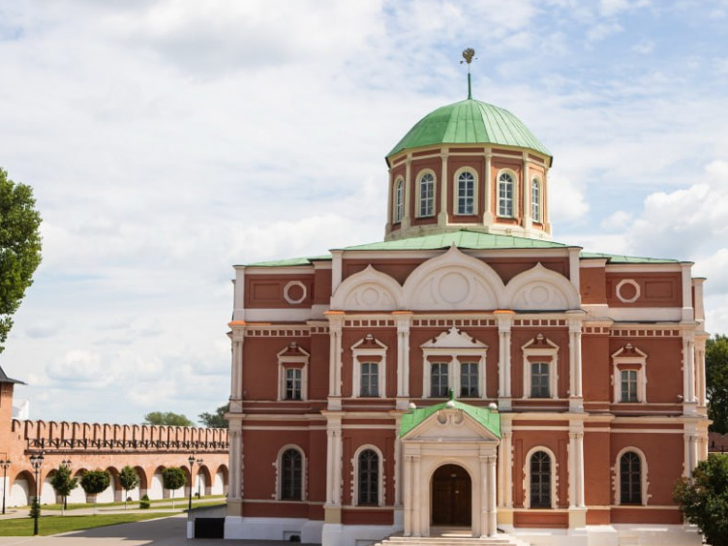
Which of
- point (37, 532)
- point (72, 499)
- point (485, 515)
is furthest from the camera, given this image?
point (72, 499)

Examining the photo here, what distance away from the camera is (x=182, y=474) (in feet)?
253

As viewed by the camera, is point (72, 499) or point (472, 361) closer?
point (472, 361)

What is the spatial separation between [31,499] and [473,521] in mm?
39296

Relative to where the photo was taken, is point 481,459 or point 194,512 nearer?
point 481,459

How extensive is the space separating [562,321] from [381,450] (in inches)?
305

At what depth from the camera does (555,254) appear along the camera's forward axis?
127ft

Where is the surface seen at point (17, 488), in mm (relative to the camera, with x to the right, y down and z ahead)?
(-20936, 13028, 64895)

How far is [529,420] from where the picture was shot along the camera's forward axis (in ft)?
123

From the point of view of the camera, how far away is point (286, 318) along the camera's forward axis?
1617 inches

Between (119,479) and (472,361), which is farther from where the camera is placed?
(119,479)

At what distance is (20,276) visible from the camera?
42.6m

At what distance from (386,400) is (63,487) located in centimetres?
3129

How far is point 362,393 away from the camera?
3868 cm

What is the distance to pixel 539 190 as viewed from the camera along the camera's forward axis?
149ft

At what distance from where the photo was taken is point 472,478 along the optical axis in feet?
117

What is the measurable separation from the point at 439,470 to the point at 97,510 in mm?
30170

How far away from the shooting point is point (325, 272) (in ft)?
134

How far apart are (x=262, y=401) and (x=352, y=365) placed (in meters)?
4.29

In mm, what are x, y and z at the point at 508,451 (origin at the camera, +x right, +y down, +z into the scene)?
(4951, 6117, 37334)

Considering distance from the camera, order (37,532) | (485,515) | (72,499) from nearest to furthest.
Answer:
(485,515) < (37,532) < (72,499)

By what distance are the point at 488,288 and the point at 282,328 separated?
7959 mm

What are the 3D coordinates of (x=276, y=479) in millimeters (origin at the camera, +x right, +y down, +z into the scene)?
(-3266, 7712, 40364)
